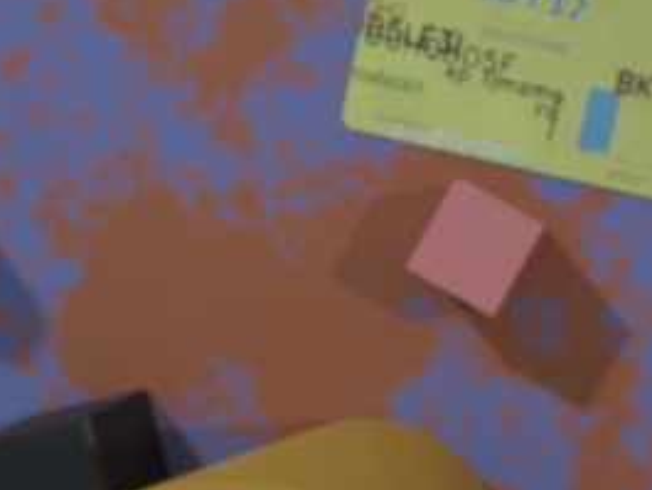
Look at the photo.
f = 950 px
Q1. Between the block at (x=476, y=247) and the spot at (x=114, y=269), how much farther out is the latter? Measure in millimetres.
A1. 44 mm

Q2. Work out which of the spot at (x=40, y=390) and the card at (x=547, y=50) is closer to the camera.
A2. The card at (x=547, y=50)

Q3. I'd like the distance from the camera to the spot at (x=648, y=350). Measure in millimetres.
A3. 212 mm

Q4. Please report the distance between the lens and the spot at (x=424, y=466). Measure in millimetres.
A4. 188 mm

